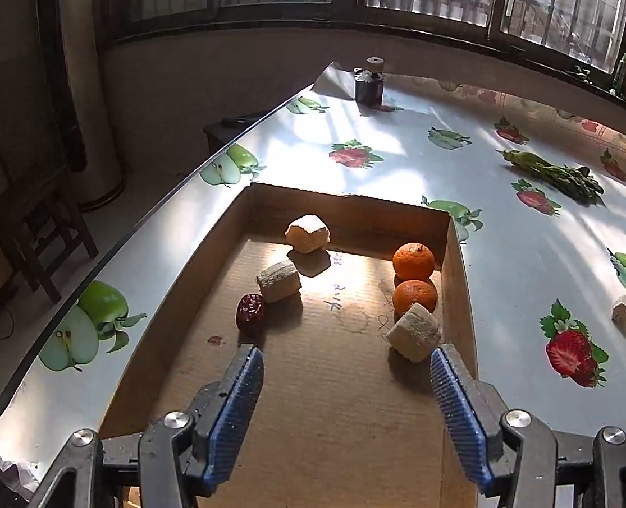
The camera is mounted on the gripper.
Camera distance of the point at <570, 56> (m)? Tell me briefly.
The camera sees the point at <570, 56> at a depth of 0.948 m.

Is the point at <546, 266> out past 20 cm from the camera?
yes

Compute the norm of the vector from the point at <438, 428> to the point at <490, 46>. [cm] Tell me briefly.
The point at <490, 46> lies at a distance from the point at <438, 428> of about 139.2 cm.

